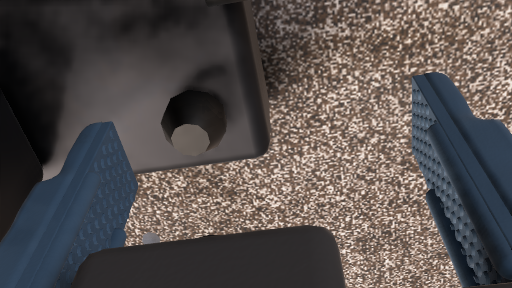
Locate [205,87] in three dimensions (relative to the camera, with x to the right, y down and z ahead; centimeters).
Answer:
(-2.1, -2.4, 20.4)

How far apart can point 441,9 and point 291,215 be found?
15.2 cm

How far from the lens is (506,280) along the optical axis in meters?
0.090

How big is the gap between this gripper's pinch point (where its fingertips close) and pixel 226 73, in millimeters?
52

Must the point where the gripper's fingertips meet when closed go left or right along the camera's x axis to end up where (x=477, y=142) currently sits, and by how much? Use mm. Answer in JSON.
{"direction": "right", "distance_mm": 49}

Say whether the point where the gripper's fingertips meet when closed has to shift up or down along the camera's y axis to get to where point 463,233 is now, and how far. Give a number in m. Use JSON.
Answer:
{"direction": "down", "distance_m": 0.024}

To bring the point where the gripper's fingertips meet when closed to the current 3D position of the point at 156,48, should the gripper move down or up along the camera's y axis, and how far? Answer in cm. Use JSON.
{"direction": "up", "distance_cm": 3.6}

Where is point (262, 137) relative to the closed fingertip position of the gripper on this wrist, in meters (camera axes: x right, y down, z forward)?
(0.000, 0.000, 0.062)

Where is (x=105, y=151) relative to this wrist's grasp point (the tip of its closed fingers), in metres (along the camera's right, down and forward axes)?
(-0.048, 0.005, -0.013)

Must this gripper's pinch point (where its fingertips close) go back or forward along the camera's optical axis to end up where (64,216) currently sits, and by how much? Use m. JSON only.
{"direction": "back", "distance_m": 0.040}

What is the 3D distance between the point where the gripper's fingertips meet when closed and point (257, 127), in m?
0.058

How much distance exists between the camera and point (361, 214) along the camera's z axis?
0.310 m

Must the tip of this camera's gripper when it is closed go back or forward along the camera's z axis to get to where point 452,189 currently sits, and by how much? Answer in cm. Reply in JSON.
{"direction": "back", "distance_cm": 4.2}

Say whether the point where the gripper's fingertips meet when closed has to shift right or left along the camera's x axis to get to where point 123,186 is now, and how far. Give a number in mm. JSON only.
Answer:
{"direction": "left", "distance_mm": 46}

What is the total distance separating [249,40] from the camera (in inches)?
7.79

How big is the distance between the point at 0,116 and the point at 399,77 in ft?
0.628

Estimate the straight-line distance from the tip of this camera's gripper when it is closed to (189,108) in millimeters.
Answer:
50

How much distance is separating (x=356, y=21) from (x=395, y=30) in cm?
2.1

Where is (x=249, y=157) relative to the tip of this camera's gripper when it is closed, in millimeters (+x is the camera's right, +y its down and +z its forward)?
(-6, 9, 67)

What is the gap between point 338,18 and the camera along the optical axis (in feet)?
0.779
